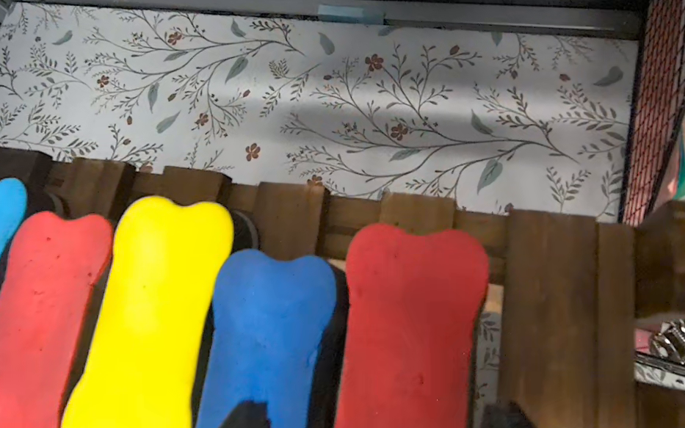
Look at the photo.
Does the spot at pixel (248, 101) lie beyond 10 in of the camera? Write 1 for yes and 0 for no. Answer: 1
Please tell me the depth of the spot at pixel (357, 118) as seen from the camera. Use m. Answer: about 0.482 m
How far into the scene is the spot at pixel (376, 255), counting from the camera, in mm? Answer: about 138 mm
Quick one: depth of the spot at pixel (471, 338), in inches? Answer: about 4.9 in
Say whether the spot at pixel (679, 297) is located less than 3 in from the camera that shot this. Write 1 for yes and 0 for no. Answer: 0
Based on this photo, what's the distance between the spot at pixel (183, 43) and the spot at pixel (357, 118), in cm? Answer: about 23.6 cm
